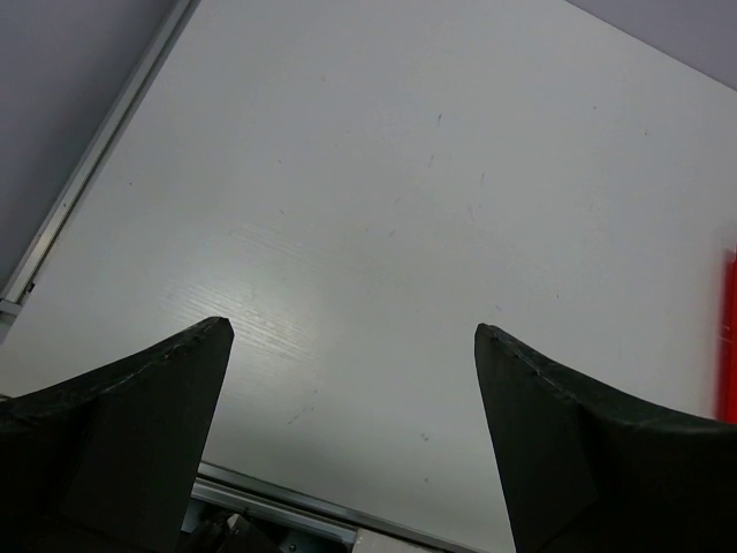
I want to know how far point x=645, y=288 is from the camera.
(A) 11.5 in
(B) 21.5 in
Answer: B
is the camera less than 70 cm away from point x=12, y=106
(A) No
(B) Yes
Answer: B
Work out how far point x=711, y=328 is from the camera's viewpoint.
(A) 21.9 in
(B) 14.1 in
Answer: A
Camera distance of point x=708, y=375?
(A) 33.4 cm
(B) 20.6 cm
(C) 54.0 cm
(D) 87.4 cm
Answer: C
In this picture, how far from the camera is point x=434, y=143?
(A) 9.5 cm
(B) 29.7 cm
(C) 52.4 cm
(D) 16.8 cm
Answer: C
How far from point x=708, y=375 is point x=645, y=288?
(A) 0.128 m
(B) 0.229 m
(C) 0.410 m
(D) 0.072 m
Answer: A
